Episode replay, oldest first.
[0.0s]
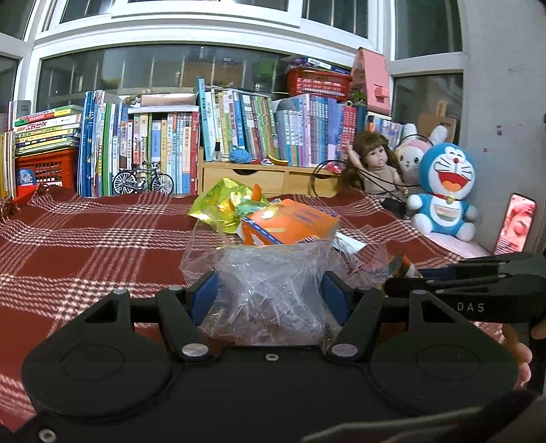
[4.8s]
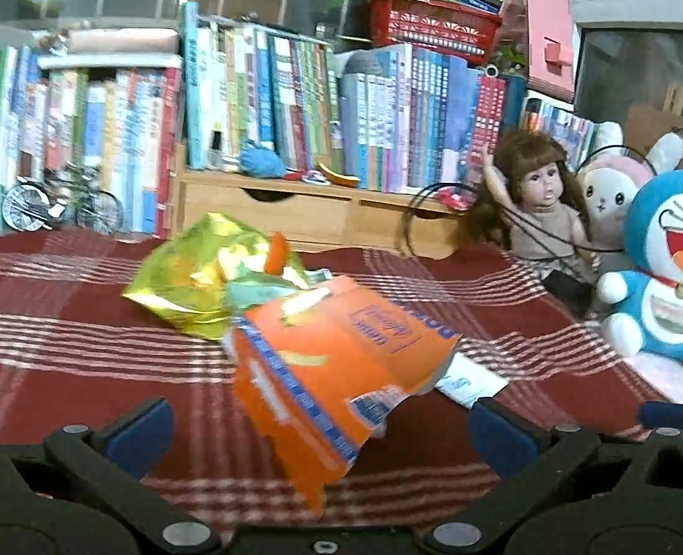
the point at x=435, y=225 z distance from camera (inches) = 26.9
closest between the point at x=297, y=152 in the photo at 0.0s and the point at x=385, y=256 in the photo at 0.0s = point at x=385, y=256 in the photo at 0.0s
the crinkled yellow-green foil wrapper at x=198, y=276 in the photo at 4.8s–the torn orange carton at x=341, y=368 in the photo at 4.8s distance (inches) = 6.8
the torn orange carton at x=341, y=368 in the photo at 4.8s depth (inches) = 9.3
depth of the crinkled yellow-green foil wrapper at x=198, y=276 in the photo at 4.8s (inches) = 14.0
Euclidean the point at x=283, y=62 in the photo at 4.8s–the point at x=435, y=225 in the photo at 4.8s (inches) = 13.0
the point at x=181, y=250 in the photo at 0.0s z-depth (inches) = 14.0
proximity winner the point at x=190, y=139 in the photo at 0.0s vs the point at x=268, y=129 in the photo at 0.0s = point at x=190, y=139 in the photo at 0.0s
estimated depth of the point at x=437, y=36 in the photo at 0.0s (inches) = 24.1
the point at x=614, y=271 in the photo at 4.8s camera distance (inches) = 19.2
